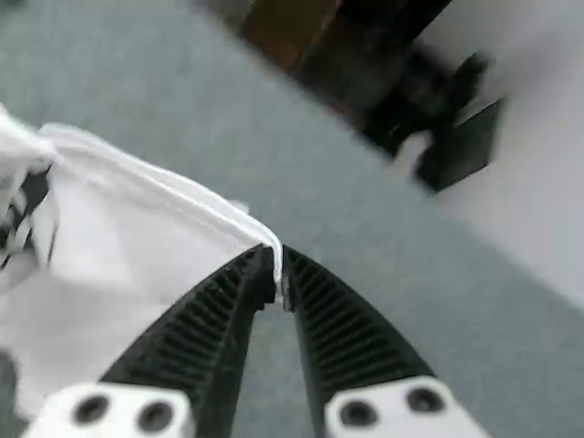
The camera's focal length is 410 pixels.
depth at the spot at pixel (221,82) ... 49.8 cm.
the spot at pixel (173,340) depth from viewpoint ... 9.4 cm.
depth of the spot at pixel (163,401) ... 7.5 cm.
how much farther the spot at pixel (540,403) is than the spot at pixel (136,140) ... 7.4 cm.
